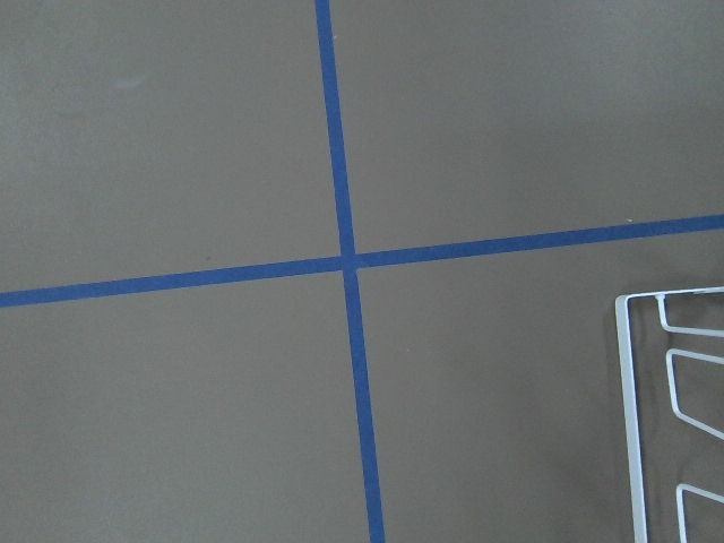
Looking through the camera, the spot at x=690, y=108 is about 38.4 centimetres away.
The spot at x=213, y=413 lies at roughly 36.9 centimetres from the camera.
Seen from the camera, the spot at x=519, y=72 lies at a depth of 38.6 centimetres.
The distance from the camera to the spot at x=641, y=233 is 37.6 centimetres.
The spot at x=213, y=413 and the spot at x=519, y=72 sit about 33.1 centimetres from each other.
